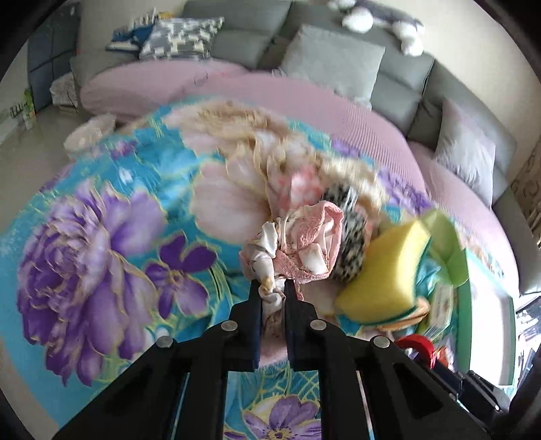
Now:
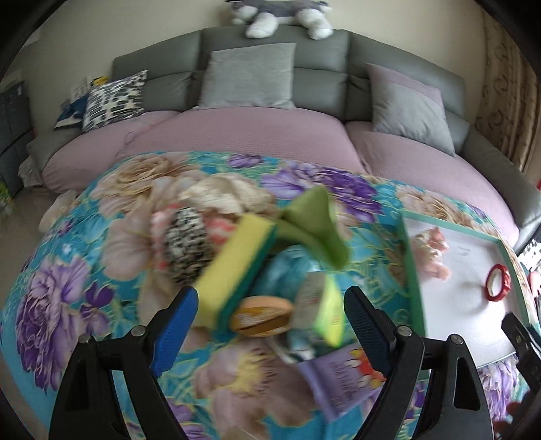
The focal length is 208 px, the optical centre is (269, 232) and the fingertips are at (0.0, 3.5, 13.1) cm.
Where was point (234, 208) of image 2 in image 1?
[379, 203]
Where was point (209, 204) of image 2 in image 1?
[367, 193]
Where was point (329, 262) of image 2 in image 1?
[449, 278]
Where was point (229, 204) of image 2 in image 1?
[378, 198]
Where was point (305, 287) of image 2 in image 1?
[438, 294]
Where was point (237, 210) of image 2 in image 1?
[380, 205]
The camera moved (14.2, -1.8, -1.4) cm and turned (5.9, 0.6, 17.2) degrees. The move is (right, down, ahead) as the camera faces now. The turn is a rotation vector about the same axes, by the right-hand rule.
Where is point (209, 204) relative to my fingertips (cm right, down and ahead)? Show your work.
Same point in image 1: (367, 193)
Lens distortion: small
Without the rotation = (367, 193) rotated by (-5.9, -0.6, -17.2) degrees = (350, 189)
Shift in x = 350 - 209 = 141 px
Pixels from centre = 350 - 269 = 81 px
Depth = (focal length * move right - pixels from centre * move ahead) / shift = (208 * 14.2 - 81 * (-1.4)) / 141 = (2953.6 - (-113.4)) / 141 = 3067 / 141 = 21.8 cm
Right of the camera ≈ -6.5 cm
Down from the camera ≈ -3.0 cm
From the fingertips = (right, down, depth) - fingertips = (-6.5, -3.0, 21.8) - (0.0, 3.5, 13.1) = (-6.5, -6.5, 8.7) cm
Is that point where the fingertips would close? no
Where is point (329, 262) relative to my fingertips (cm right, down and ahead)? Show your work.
Same point in image 1: (449, 278)
Lens distortion: too large to triangulate
Depth by eye ≈ 16.2 cm
Right of the camera ≈ 4.9 cm
Down from the camera ≈ 2.4 cm
From the fingertips = (right, down, depth) - fingertips = (4.9, 2.4, 16.2) - (0.0, 3.5, 13.1) = (4.9, -1.1, 3.1) cm
Is that point where the fingertips would close? no
